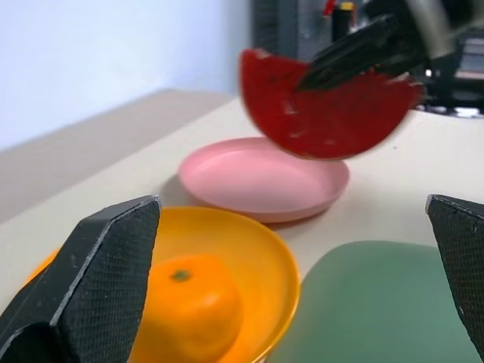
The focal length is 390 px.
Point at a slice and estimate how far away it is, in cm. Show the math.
Pixel: (339, 122)
Edges: (242, 96), (397, 125)
Size in the image = √((397 − 242)² + (125 − 96)²) = 158 px
Physical size ≈ 12.8 cm
Depth = focal length × physical size / size in the image = 390 × 12.8 / 158 = 31.6 cm
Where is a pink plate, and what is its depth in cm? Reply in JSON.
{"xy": [245, 176], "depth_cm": 46.0}
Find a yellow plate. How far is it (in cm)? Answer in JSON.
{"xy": [262, 265], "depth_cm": 30.6}
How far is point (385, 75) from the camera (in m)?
0.292
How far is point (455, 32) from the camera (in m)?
0.268
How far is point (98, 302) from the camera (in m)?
0.066
